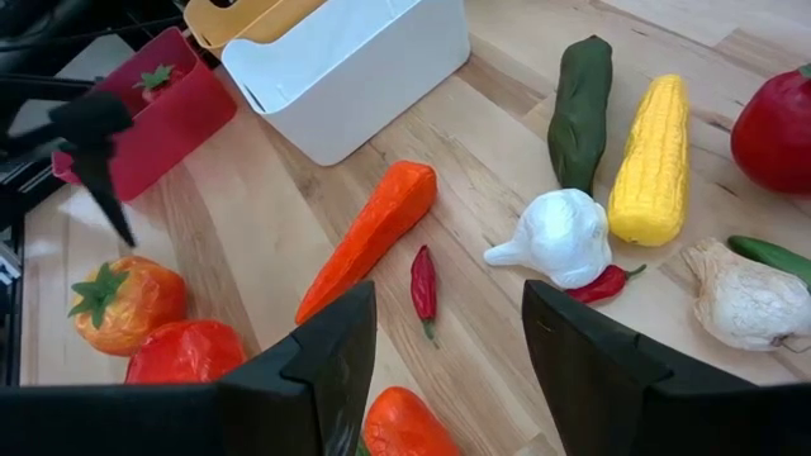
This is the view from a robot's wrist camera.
Input: Suppose a straight sweep across the picture passes the orange carrot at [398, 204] and then the white garlic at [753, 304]. Does it end on the right or left side?
Output: Right.
Input: After rotating the photo 90 degrees clockwise, is the orange carrot lower or higher than the yellow corn?
Output: Higher.
Input: If the camera panned left, would the yellow corn's distance from the centre of the view grow?
Output: Yes.
Input: For the white garlic to come early in a sideways sweep across the picture, which side should the sweep start on, left or right?
Output: Right.
Input: Someone ordered these by distance from the lens, farthest first: the orange carrot, then the white garlic. Is that wrong or correct?
Output: Correct.
Input: If the camera's view of one object were obstructed by the other after lining them up, which would be doing the obstructing, the orange carrot or the white garlic?
Output: The white garlic.
